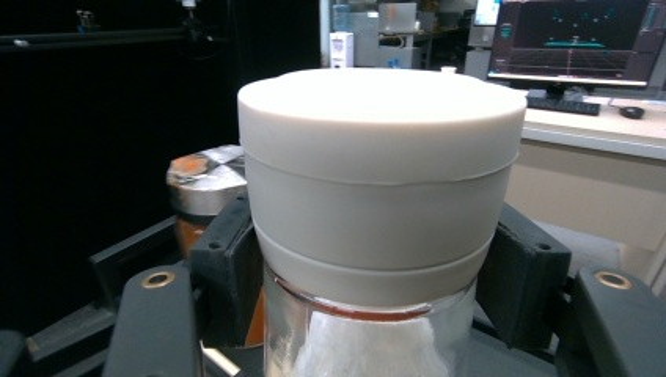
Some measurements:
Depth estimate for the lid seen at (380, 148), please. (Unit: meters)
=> Around 0.056 meters
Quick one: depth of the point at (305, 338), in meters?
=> Around 0.078 meters
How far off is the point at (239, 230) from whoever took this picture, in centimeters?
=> Around 8.3 centimeters
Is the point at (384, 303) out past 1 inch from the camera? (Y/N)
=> Y
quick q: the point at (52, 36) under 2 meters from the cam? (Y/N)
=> Y
